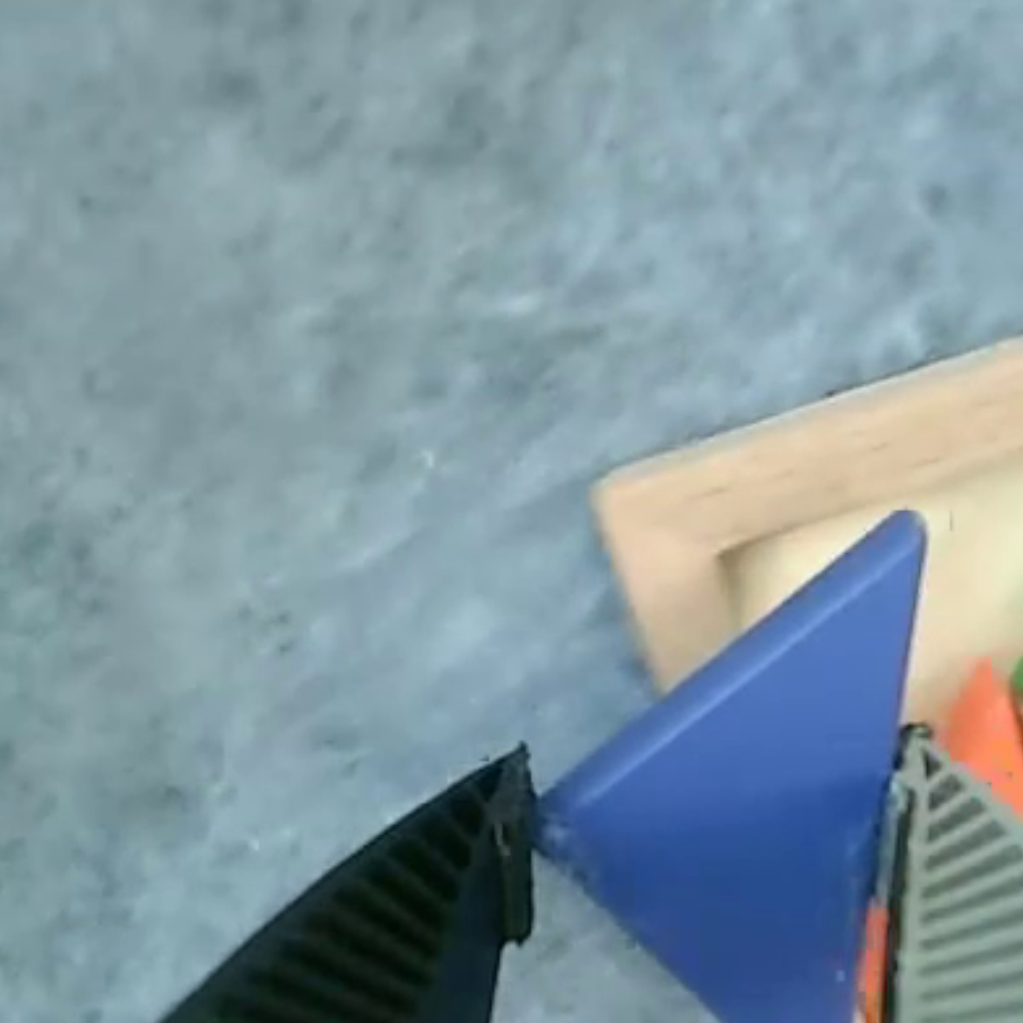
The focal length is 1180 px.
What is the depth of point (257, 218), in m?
0.120
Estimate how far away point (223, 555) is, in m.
0.134
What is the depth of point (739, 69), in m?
0.112
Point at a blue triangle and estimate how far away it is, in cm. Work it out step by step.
Position in the image: (723, 825)
Endpoints: (580, 766), (880, 814)
Size in pixels = √((880 - 580)² + (814 - 766)²) = 304 px
Actual size ≈ 3.0 cm
Distance = focal length · actual size / size in pixels = 1180 · 3.0 / 304 = 11.6 cm
